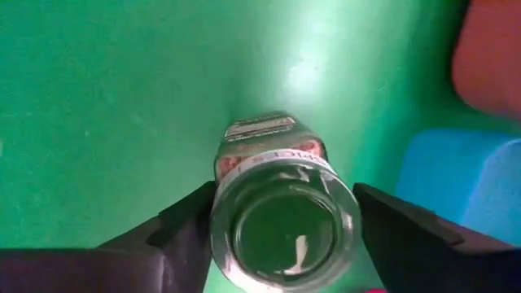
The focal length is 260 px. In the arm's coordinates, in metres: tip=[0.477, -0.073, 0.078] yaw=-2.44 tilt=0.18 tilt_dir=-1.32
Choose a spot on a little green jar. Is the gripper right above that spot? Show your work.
Little green jar: pixel (283, 219)
Spot straight below the gripper: (289, 192)
Offset right in the image ~ -0.007 m
Offset up in the image ~ 0.004 m
Image right, in the arm's axes = (cos(yaw), sin(yaw)) = (cos(-2.44), sin(-2.44)) = (-0.764, -0.645)
Image up, in the arm's axes = (-sin(yaw), cos(yaw)) = (0.645, -0.764)
Move = offset right * image right + offset up * image up = -0.007 * (-0.764, -0.645) + 0.004 * (0.645, -0.764) = (0.008, 0.001) m
Target = tip + move = (0.477, -0.073) + (0.008, 0.001) = (0.485, -0.072) m
Length of the move = sqrt(0.008**2 + 0.001**2) = 0.008 m
Lined up (within 0.02 m)? 0.008 < 0.02, so yes
